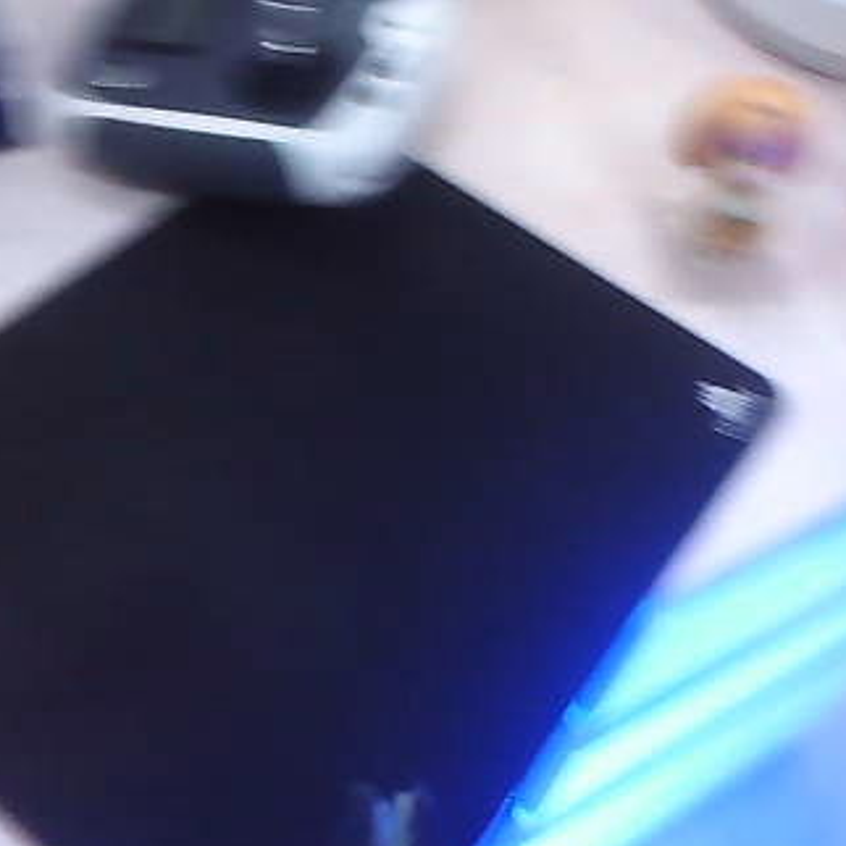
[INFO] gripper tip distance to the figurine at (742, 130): 42.8 cm
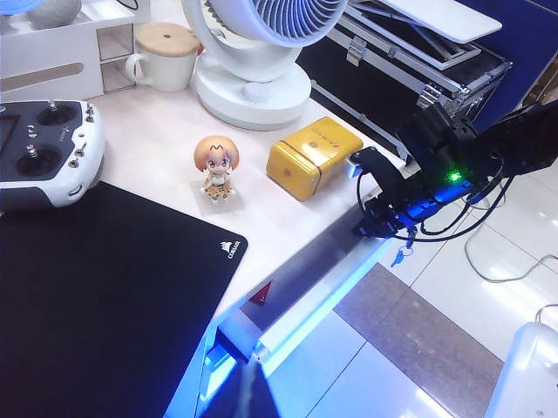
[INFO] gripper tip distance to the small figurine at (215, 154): 40.5 cm
